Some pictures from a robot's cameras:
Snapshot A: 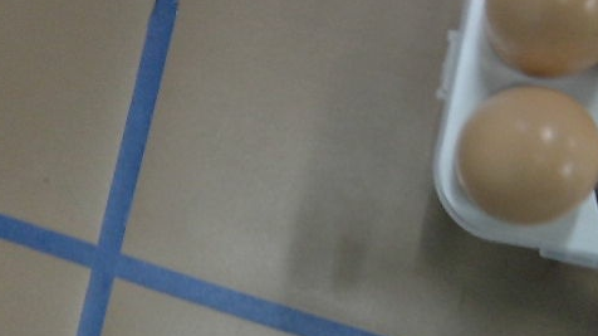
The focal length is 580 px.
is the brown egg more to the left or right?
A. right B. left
A.
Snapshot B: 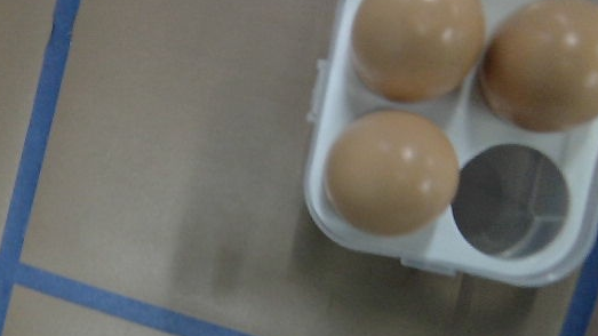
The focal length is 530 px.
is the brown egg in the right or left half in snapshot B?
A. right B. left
A.
